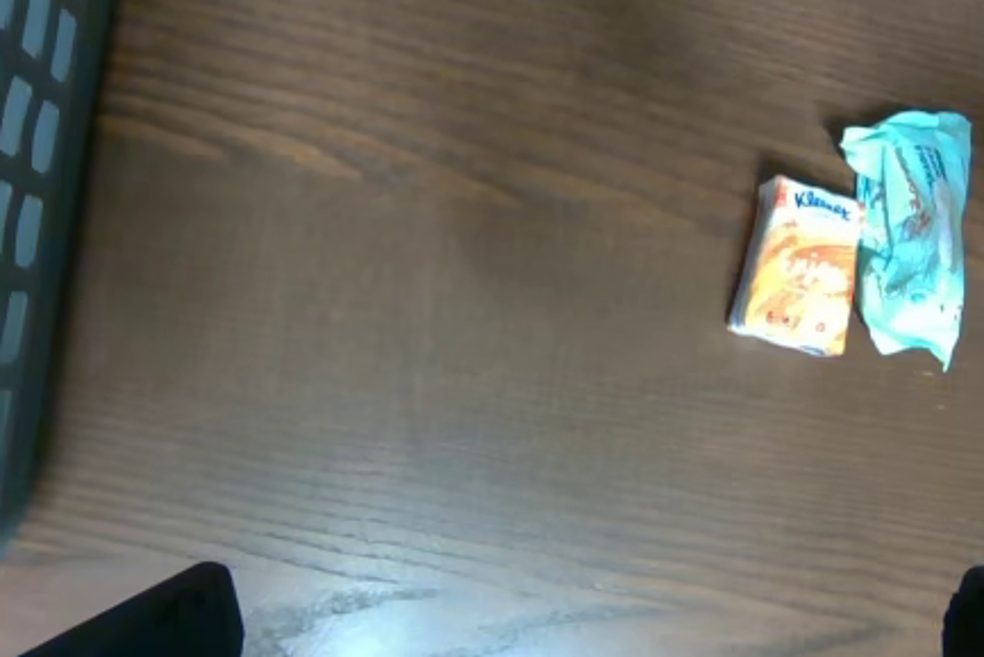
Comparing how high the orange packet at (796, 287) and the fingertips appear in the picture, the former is higher.
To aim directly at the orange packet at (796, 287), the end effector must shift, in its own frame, down.
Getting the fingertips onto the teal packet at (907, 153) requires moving 14.5 cm to the right, 0.3 cm up and 27.2 cm forward.
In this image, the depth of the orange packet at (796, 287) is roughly 33.3 cm.
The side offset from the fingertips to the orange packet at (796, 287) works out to 9.2 cm to the right.
